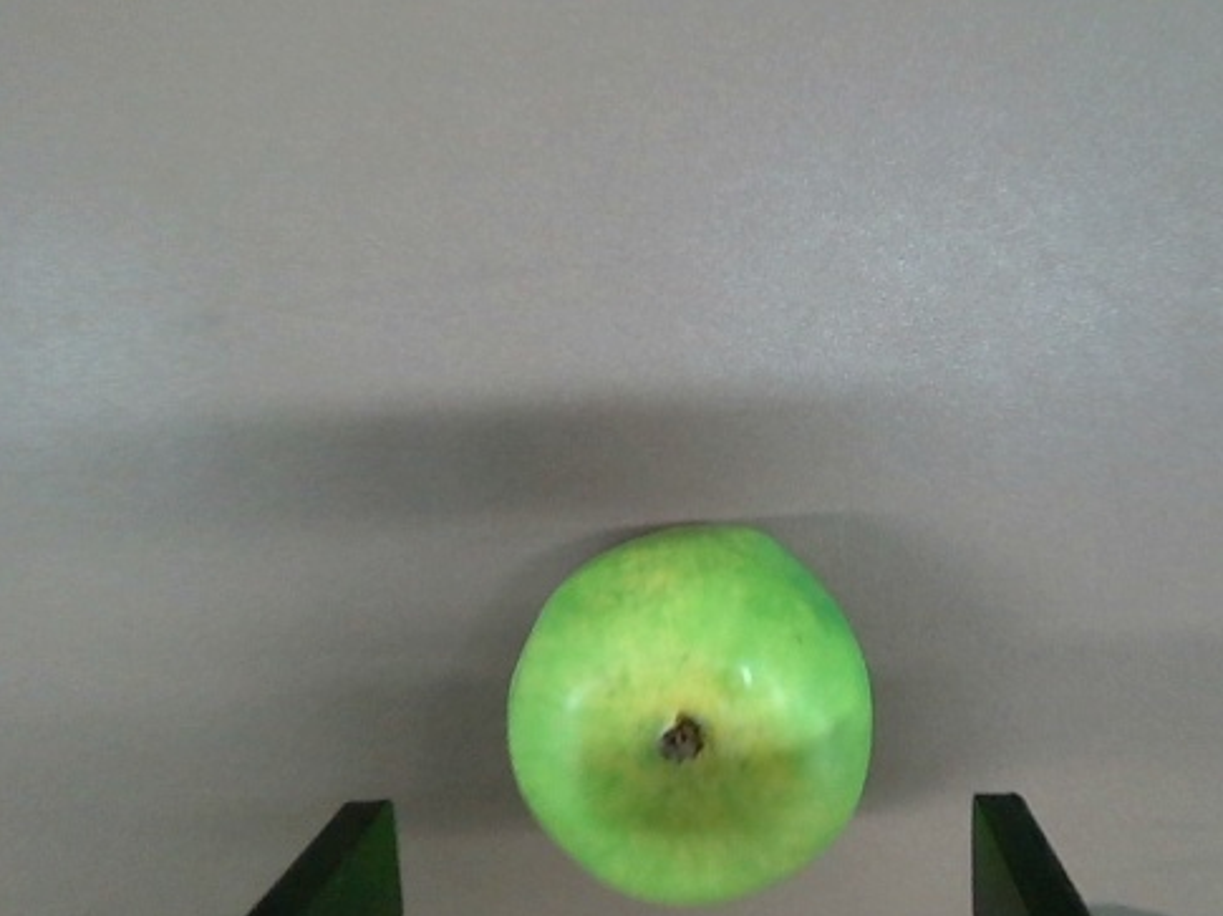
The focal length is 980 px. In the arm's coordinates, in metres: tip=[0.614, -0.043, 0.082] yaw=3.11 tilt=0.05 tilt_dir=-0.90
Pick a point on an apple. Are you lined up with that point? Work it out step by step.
Apple: pixel (689, 710)
Going straight down, the gripper lands at: (695, 766)
Offset right in the picture ~ -0.001 m
Offset up in the picture ~ 0.011 m
Picture right, in the arm's axes = (cos(yaw), sin(yaw)) = (cos(3.11), sin(3.11)) = (-1.000, 0.032)
Picture up, in the arm's axes = (-sin(yaw), cos(yaw)) = (-0.032, -1.000)
Move = offset right * picture right + offset up * picture up = -0.001 * (-1.000, 0.032) + 0.011 * (-0.032, -1.000) = (0.001, -0.011) m
Goal = tip + move = (0.614, -0.043) + (0.001, -0.011) = (0.615, -0.054) m
Length of the move = sqrt(0.001**2 + (-0.011)**2) = 0.011 m
Lined up (within 0.02 m)? 0.011 < 0.02, so yes
